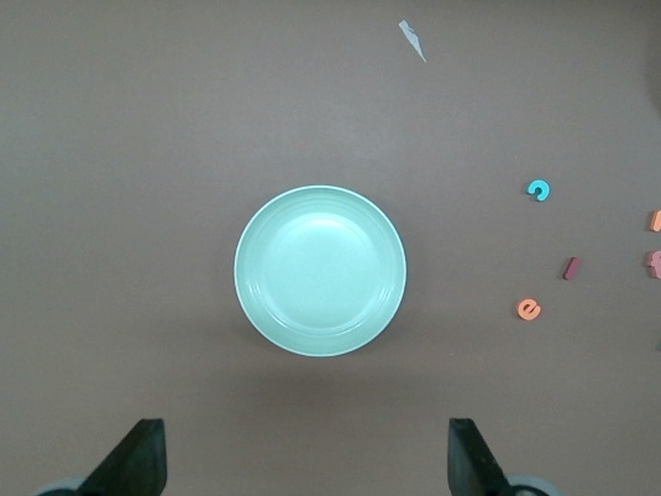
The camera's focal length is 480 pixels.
[request] Estimate depth: the spot at column 522, row 463. In centimeters, please. Just the number.
[reply] 58.9
[request] Judging by depth only, is the spot at column 134, row 473 nearer to the viewer than the spot at column 659, row 226? Write 1 for yes and 0 for no.
[reply] 1
[request] Need depth of the spot at column 625, row 369 from the camera. In centimeters, please. Just the number.
[reply] 58.0
[request] dist the spot at column 535, row 102 to the spot at column 659, row 226? In centimeters, please. Just the number.
[reply] 21.3
[request] Range to the spot at column 434, row 22? In centimeters, please. Just the number.
[reply] 55.2
[request] Along the viewing direction, how far away is the spot at column 439, row 299? In centimeters, please. Just the number.
[reply] 57.6
[request] Report the depth value at the spot at column 535, row 102. In centimeters, please. Just the number.
[reply] 55.8
[request] What is the direct line distance between the spot at column 522, row 463 and the spot at column 439, row 299? In centimeters, please. Just the number.
[reply] 23.2
